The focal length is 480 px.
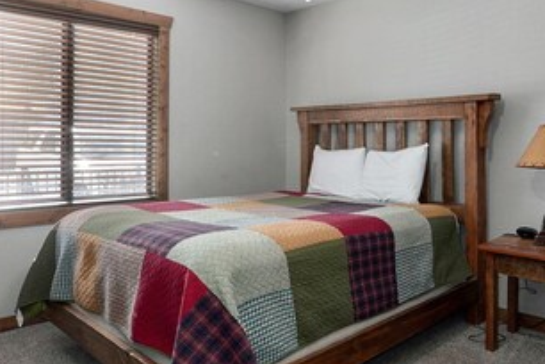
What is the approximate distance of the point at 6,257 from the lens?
3.18 m

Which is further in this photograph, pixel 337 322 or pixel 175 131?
pixel 175 131

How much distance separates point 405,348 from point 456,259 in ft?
2.10

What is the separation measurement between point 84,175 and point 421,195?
233cm

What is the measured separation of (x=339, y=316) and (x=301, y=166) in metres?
2.09

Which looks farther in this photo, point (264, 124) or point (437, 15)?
point (264, 124)

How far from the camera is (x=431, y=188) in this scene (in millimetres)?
3357

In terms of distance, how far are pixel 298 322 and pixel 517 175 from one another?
1.86m

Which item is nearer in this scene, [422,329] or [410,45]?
[422,329]

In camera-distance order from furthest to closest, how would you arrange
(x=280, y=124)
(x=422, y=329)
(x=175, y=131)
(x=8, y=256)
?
(x=280, y=124)
(x=175, y=131)
(x=8, y=256)
(x=422, y=329)

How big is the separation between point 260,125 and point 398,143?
4.48 feet

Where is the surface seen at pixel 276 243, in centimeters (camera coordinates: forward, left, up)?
(203, -3, -25)

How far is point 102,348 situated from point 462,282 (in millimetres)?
2030

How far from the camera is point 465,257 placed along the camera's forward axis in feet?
9.90

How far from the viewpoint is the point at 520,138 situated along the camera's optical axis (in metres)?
2.95

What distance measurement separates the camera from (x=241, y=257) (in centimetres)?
188

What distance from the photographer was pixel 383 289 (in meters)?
2.43

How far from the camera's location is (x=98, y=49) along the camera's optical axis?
136 inches

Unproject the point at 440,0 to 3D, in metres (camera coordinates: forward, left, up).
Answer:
(3.29, -1.22, 1.30)

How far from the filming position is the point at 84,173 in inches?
137

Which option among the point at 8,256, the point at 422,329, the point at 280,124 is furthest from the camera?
the point at 280,124

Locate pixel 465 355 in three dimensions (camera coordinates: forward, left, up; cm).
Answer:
(258, -105, -92)

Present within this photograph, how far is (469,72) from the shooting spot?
3.17 m
